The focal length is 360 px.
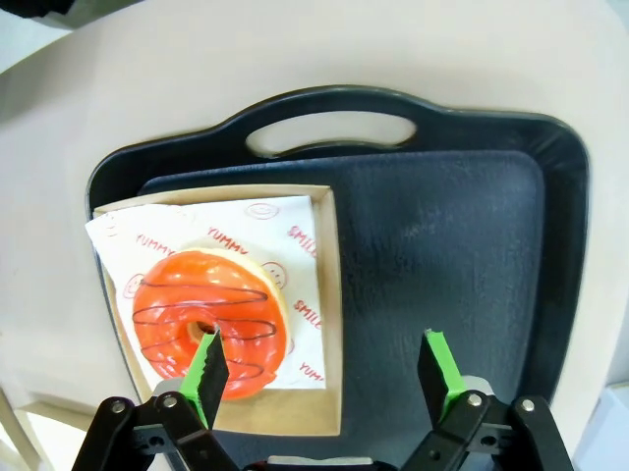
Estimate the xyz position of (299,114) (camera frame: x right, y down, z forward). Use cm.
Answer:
(-0.7, -5.9, 15.6)

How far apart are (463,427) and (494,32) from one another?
20.1 cm

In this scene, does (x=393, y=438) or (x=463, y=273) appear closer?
(x=463, y=273)

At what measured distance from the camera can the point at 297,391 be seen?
0.712 feet

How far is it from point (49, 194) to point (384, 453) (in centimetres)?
32.1

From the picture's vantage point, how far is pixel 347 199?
19.1 centimetres

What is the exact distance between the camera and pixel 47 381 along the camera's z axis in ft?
0.865

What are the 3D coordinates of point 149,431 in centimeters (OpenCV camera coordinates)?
(-4.7, 5.4, 8.4)

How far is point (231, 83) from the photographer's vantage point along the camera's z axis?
0.185 m

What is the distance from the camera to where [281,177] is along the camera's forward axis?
0.192 metres

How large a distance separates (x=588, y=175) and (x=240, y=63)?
20.3 centimetres

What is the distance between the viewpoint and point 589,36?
15.2 cm

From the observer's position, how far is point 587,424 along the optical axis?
228mm

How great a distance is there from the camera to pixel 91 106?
0.636 feet

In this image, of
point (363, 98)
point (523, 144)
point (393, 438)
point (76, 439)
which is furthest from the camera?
point (76, 439)

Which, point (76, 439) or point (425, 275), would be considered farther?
point (76, 439)

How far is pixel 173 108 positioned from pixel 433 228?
16.7 cm

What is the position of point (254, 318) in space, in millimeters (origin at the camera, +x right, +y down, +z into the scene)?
(-31, 38, 175)

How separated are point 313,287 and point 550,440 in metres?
0.143

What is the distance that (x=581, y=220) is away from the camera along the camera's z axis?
0.526 feet

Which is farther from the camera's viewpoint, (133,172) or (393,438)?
(393,438)

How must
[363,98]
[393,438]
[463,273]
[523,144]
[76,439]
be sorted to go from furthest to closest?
[76,439], [393,438], [463,273], [523,144], [363,98]

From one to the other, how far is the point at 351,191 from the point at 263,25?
10.9cm
